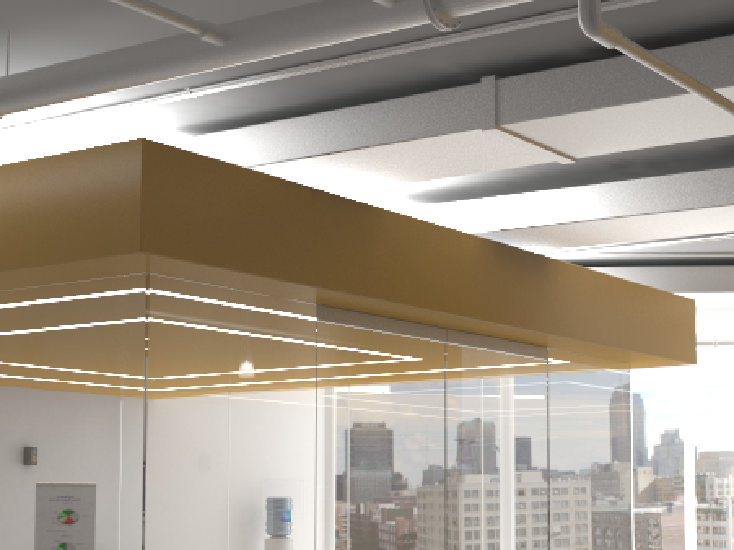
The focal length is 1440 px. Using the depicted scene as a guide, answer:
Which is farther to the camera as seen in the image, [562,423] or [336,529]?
[562,423]

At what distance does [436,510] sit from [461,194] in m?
2.78

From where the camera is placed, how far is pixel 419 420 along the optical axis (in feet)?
38.8

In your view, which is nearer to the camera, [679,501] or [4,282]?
[4,282]

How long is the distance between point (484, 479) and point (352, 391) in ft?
6.49

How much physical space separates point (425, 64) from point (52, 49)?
2231mm

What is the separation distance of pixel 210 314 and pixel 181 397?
64cm

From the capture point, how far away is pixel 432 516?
11.8 meters

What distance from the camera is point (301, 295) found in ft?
34.3

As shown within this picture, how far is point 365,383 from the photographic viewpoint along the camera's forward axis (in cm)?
1129

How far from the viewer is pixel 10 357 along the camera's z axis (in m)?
10.2

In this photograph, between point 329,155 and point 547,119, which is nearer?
point 547,119

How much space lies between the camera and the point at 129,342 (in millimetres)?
9557

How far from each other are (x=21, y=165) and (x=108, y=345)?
1266 mm

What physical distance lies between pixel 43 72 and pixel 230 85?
1.65 meters

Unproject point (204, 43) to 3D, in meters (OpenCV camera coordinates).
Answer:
(-0.80, -1.14, 7.40)

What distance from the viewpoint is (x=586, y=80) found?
8629 millimetres

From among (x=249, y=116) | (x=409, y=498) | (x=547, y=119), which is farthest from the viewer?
(x=409, y=498)

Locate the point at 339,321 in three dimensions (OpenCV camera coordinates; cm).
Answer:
(-21, 36, 1109)

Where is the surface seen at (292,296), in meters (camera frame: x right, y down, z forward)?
(-0.53, 0.16, 10.55)

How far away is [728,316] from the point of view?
20223 millimetres

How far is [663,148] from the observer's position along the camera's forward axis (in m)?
11.0

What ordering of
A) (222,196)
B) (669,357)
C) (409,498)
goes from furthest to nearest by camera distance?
(669,357) > (409,498) > (222,196)
